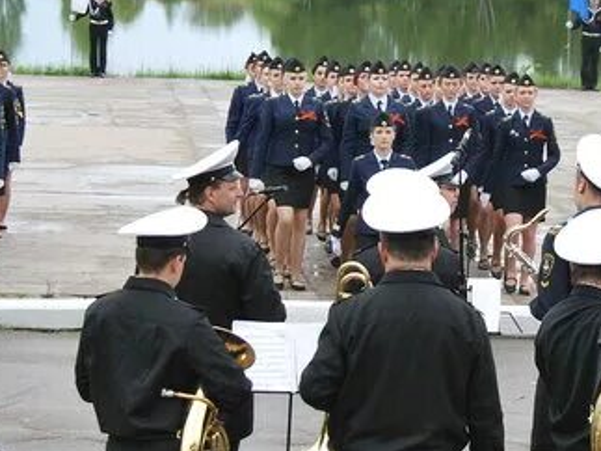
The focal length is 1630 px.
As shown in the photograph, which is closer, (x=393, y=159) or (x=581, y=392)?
(x=581, y=392)

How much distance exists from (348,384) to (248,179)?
9622mm

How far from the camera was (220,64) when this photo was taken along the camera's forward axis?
44.9m

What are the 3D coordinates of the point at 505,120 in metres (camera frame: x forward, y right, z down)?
(14.39, 1.81, -0.93)

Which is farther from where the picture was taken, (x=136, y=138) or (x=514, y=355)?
(x=136, y=138)

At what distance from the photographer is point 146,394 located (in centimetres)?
608

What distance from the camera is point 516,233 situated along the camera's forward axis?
13687 mm

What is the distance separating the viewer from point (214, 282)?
7452 mm

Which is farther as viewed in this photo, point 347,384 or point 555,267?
point 555,267

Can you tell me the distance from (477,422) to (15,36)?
50.0 metres

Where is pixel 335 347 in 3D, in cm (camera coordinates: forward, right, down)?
(594, 13, 44)

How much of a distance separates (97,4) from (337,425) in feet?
87.4

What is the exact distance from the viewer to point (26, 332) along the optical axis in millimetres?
12992

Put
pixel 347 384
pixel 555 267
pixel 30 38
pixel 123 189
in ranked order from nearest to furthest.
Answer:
pixel 347 384 → pixel 555 267 → pixel 123 189 → pixel 30 38

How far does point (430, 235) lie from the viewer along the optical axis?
5907 mm

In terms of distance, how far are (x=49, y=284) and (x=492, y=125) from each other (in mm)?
4113

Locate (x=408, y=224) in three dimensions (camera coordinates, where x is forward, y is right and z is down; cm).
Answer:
(583, 39, 0)

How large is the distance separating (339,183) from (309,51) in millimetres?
35488

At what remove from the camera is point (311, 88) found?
15.2m

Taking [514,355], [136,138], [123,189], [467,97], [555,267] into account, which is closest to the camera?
[555,267]

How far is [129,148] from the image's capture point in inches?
866

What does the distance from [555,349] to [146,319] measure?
1583mm

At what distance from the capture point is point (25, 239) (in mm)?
16050
